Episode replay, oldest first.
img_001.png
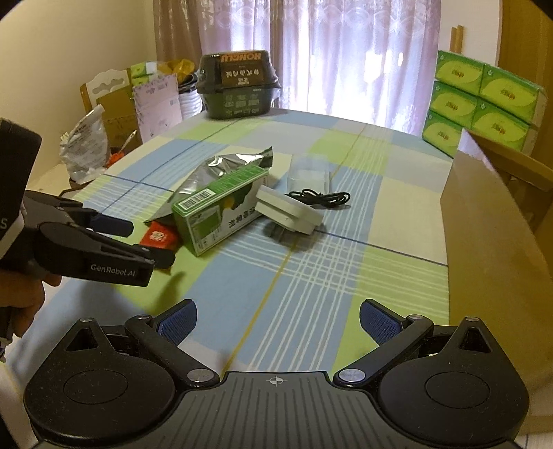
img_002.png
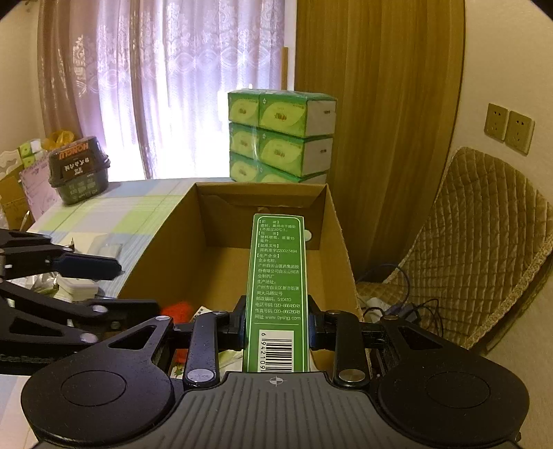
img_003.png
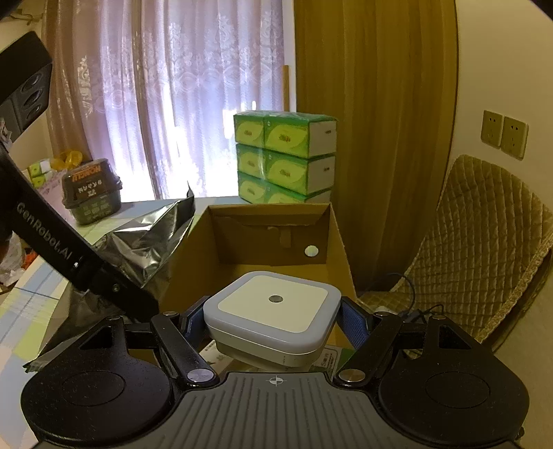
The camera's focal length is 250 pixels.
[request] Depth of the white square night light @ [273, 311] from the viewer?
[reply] 11.2 centimetres.
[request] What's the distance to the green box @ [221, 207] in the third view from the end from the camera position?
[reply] 26.2 centimetres.
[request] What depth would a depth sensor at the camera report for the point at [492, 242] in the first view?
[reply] 15.2 centimetres.
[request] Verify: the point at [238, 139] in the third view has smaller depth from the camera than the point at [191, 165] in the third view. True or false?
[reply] True.
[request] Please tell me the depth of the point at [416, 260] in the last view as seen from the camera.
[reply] 78.5 centimetres.
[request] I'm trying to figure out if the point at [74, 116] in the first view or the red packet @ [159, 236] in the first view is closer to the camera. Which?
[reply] The red packet @ [159, 236] in the first view.
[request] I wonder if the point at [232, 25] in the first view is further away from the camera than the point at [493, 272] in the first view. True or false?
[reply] True.
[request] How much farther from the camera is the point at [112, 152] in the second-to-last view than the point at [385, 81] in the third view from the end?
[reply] 29.8 centimetres.
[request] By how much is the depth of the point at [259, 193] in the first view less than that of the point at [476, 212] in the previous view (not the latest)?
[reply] 21.5 centimetres.
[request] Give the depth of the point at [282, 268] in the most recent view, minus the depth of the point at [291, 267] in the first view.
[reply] 22.6 centimetres.
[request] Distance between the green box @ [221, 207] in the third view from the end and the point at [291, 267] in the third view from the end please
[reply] 9.4 centimetres.
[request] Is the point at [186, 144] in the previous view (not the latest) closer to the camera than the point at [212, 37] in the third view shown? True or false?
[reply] False.
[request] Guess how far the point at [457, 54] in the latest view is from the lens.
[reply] 48.0 centimetres.
